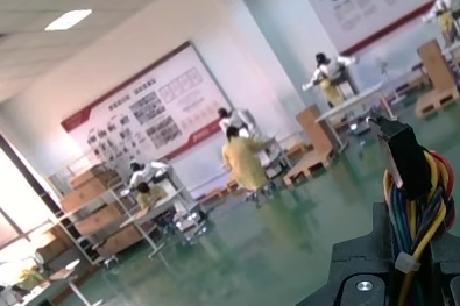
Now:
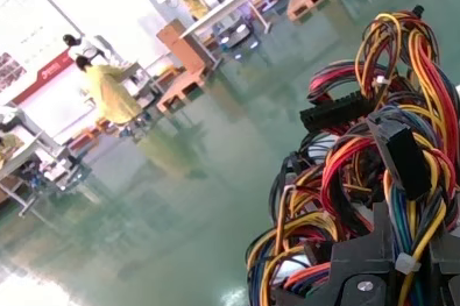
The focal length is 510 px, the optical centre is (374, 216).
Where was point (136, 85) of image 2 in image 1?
[268, 157]
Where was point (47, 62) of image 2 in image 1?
[199, 128]
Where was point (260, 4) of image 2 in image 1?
[390, 97]
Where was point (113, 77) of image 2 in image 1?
[251, 148]
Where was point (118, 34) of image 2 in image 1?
[261, 111]
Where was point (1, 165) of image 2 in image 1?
[146, 212]
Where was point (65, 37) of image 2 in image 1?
[220, 110]
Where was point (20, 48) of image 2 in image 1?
[181, 114]
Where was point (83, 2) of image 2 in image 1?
[239, 83]
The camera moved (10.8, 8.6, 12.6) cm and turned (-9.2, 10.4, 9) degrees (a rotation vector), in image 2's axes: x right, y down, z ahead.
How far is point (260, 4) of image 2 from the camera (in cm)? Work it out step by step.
Same point in image 1: (390, 97)
Lens distortion: small
Without the rotation = (390, 97) rotated by (9.2, -10.4, -9) degrees = (268, 11)
Parallax in x = 268 - 260 = 8 px, too small to triangulate
Depth ≈ 697.4 cm
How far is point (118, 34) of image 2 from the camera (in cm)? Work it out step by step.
Same point in image 1: (261, 111)
Lens distortion: small
Without the rotation = (261, 111) rotated by (9.2, -10.4, -9) degrees = (127, 42)
Parallax in x = 127 - 118 = 9 px, too small to triangulate
Depth ≈ 687.6 cm
